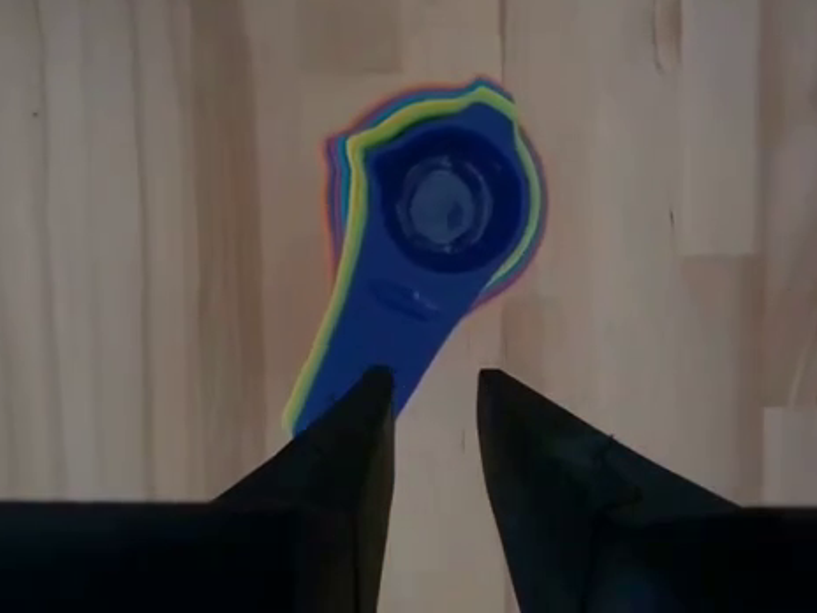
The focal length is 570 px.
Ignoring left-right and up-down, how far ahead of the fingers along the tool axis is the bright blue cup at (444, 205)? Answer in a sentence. For the fingertips to be even with the bright blue cup at (444, 205), the arm must advance 10.1 centimetres.
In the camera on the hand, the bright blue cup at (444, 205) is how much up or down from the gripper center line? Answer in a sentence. Seen from the wrist camera, the bright blue cup at (444, 205) sits off the gripper axis vertically, at 1.9 centimetres up.
